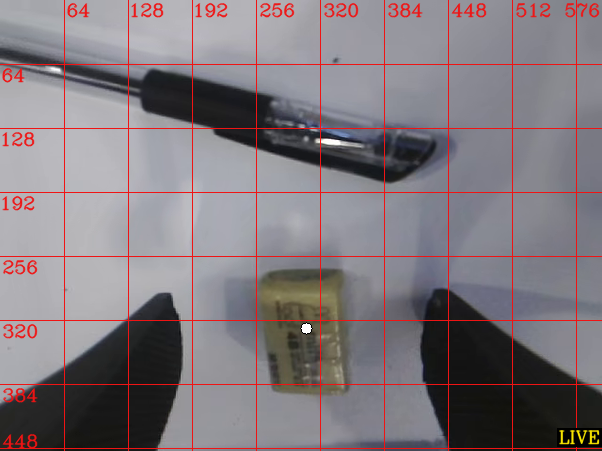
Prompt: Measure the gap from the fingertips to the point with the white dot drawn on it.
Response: About 0.7 cm

